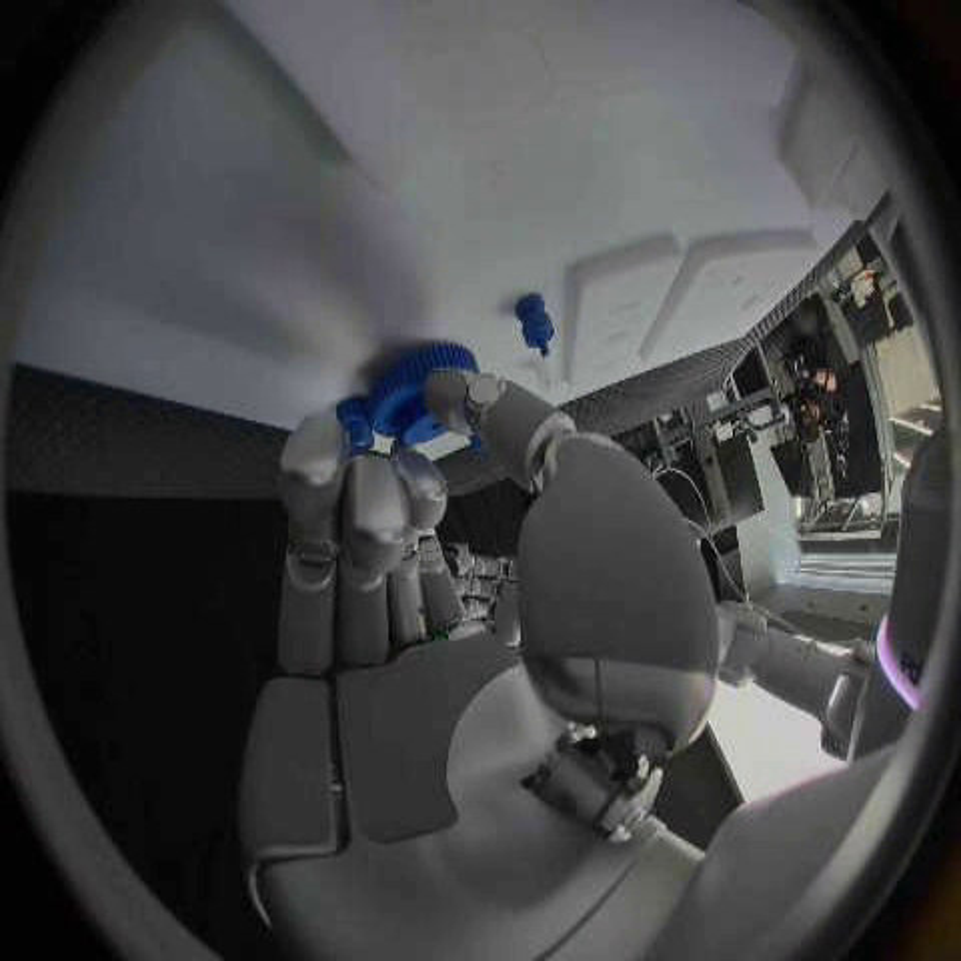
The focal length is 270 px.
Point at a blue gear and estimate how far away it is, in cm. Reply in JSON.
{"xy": [395, 405], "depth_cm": 12.6}
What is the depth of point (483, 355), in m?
0.140
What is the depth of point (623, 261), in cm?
8.7
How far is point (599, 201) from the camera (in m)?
0.064
